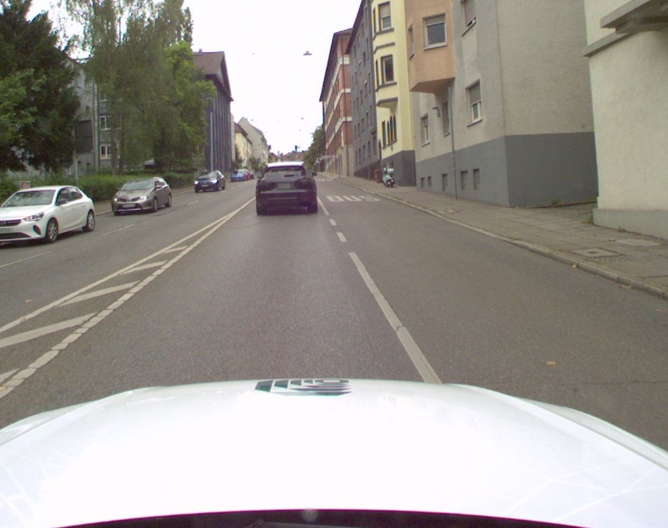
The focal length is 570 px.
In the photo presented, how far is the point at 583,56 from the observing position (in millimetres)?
11990

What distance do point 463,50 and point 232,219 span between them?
10290 mm

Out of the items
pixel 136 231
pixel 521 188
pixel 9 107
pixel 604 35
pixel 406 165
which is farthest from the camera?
pixel 406 165

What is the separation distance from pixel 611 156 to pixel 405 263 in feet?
17.7

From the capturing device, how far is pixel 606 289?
7.45 m

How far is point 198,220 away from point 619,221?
1177cm

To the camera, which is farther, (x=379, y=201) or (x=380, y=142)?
(x=380, y=142)

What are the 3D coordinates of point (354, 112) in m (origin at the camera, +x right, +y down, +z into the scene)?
(2.04, -15.86, 59.13)

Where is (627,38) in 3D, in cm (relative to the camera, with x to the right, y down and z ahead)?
(545, -418, 1056)

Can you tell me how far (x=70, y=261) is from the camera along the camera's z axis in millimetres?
10826

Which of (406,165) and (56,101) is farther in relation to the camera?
(406,165)

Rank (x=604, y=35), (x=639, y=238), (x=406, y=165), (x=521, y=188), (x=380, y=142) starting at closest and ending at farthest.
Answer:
(x=639, y=238) → (x=604, y=35) → (x=521, y=188) → (x=406, y=165) → (x=380, y=142)

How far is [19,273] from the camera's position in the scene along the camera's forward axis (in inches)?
392

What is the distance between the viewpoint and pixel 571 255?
9317 millimetres

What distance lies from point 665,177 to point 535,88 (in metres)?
7.64

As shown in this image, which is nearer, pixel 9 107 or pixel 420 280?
pixel 420 280

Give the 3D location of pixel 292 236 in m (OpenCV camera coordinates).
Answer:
(-0.97, -0.64, 12.73)

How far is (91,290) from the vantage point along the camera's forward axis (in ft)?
25.6

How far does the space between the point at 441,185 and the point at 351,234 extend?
1285 cm

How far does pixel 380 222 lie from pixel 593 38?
261 inches

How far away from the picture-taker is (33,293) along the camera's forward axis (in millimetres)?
7869

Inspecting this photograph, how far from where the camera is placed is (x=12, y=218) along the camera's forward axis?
13089 mm

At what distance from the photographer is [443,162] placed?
949 inches
